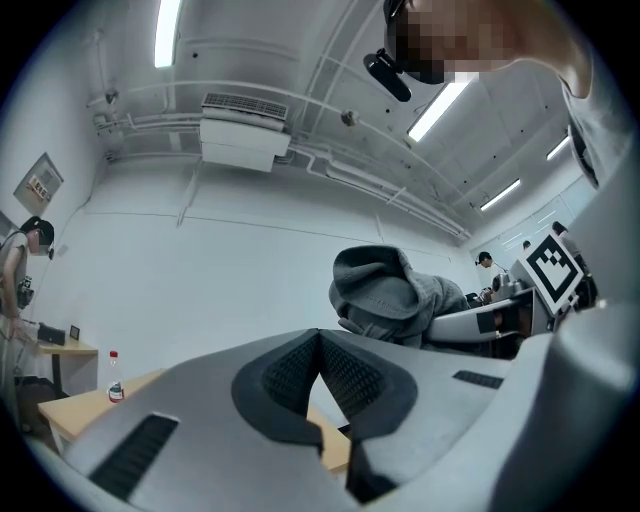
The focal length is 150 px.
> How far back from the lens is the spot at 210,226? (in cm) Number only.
135.6
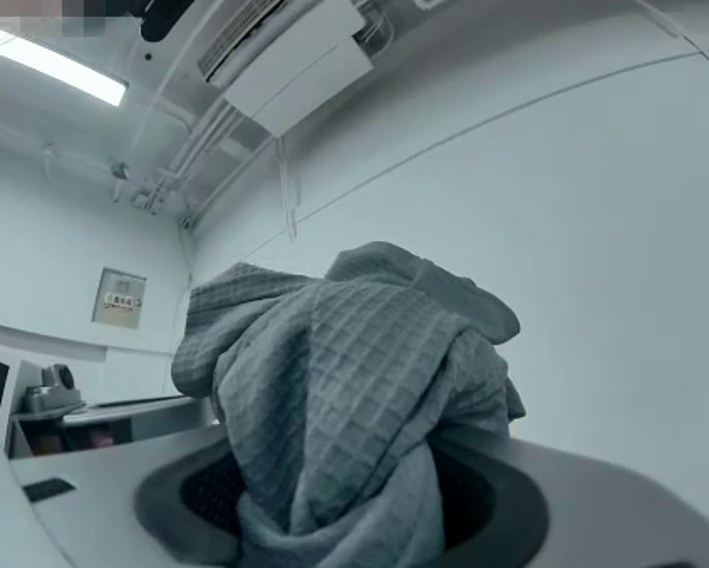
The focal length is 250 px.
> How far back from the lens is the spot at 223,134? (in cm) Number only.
188.5
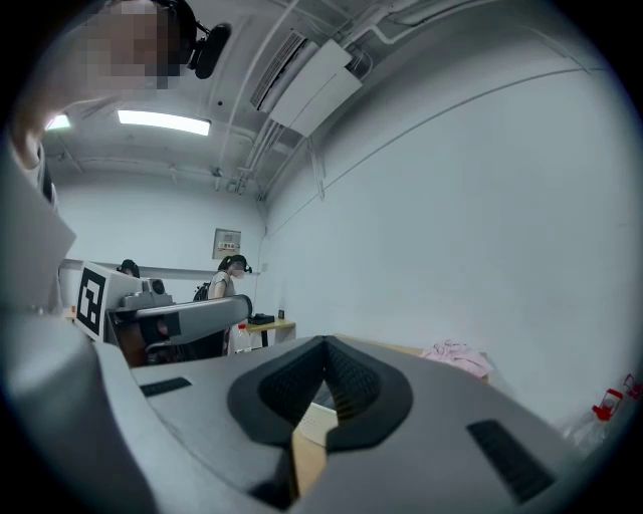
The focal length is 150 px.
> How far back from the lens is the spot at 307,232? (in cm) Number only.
173.2
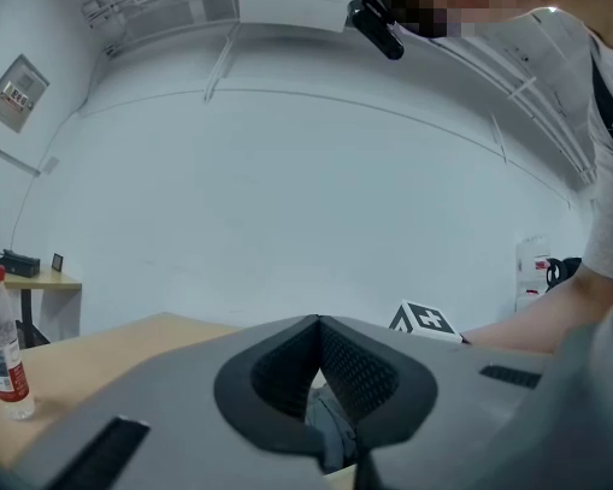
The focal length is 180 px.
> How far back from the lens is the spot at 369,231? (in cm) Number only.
92.6
